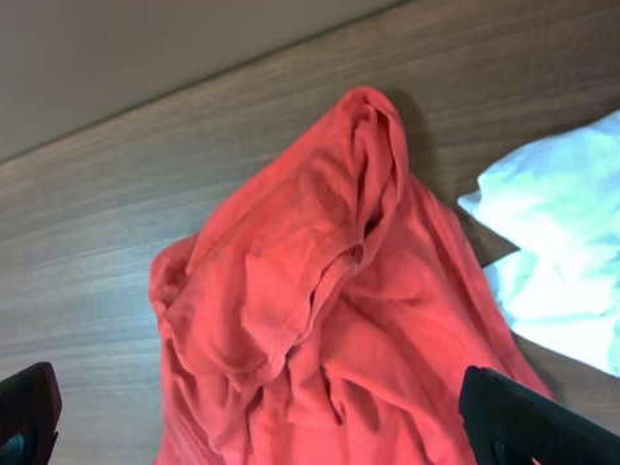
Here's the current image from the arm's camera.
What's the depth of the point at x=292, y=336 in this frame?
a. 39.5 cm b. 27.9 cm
b

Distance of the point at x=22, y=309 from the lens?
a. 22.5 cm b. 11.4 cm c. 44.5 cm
c

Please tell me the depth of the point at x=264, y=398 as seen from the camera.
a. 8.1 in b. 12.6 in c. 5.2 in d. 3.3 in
b

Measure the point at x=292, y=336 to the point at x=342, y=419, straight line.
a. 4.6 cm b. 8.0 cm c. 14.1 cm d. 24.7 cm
b

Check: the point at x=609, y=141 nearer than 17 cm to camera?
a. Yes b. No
b

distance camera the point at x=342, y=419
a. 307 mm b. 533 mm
a

